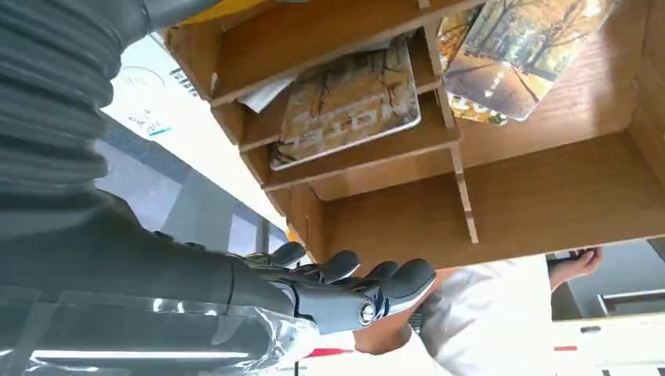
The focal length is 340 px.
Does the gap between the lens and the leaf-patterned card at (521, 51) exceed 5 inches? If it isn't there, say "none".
Yes.
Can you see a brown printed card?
Yes.
